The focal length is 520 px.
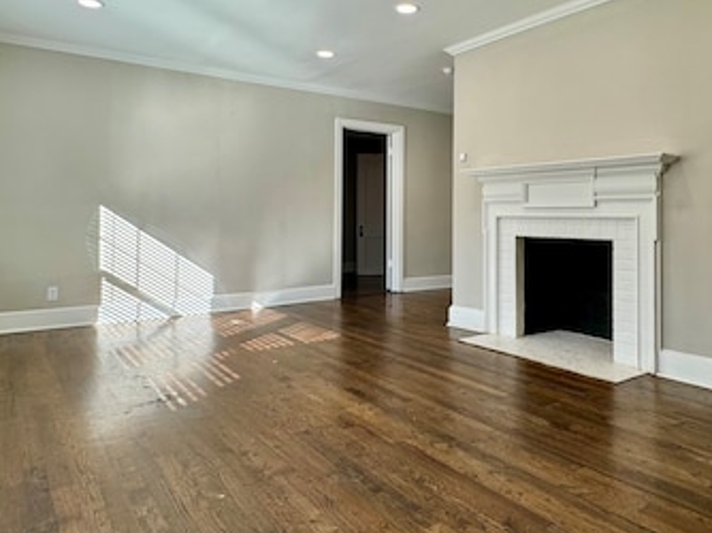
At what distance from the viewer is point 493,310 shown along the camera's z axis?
4.59m

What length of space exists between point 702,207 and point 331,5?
118 inches

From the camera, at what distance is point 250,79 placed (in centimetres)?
596

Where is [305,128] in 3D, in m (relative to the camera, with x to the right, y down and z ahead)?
(-0.58, -1.75, 6.35)

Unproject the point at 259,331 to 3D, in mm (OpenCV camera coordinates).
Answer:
(-856, 556, 5031)

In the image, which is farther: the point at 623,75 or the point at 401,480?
the point at 623,75

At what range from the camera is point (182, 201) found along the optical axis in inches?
226

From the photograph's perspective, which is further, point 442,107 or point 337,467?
point 442,107

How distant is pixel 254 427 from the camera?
110 inches

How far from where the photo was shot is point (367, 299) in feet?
21.9

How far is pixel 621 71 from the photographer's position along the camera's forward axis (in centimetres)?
336

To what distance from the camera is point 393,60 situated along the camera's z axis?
5.21 metres

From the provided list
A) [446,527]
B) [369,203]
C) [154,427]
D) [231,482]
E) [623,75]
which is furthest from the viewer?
[369,203]

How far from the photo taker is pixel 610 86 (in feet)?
11.3

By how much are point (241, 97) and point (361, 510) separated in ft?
16.6

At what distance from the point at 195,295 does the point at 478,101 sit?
3660mm

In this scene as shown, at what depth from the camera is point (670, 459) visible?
7.40ft

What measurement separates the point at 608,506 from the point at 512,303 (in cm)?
257

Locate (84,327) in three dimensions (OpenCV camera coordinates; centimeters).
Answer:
(-254, 52, 536)

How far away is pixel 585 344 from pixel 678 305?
999 mm

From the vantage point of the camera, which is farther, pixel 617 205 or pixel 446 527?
pixel 617 205

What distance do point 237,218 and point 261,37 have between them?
2161mm

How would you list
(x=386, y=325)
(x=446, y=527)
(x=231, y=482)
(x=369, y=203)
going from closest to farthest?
(x=446, y=527) < (x=231, y=482) < (x=386, y=325) < (x=369, y=203)
